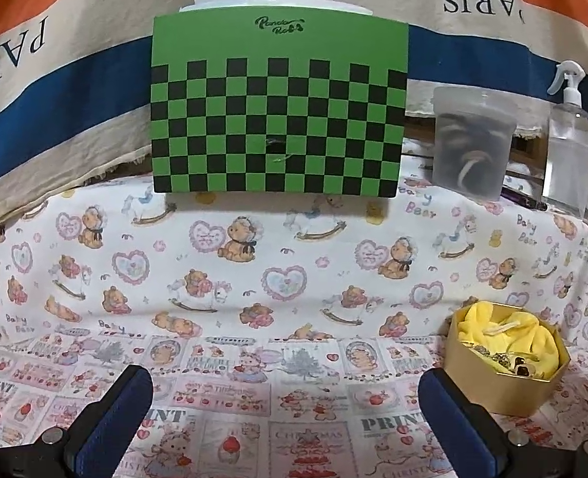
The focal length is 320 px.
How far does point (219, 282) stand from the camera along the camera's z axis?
0.251m

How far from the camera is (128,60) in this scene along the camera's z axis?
0.695ft

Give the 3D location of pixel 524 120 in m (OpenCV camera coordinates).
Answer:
(0.278, -0.154, 0.288)

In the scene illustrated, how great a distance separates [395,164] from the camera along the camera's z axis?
8.25 inches

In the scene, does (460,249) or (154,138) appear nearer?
(154,138)

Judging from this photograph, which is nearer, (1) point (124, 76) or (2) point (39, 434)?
(2) point (39, 434)

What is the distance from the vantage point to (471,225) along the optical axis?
254 millimetres

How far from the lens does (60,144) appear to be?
207 mm

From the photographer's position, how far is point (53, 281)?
0.791ft

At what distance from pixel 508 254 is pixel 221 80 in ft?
0.970

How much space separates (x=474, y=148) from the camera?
0.831 ft

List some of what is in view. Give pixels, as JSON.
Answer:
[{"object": "box", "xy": [508, 371]}]

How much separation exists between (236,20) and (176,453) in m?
0.273

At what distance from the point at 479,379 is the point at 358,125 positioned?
0.206 meters

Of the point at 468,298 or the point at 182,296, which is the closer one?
the point at 182,296

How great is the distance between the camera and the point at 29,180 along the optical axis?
7.99 inches

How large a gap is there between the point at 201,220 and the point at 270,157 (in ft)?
0.246

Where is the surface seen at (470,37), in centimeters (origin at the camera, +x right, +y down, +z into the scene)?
(20.5, -24.2, 27.0)
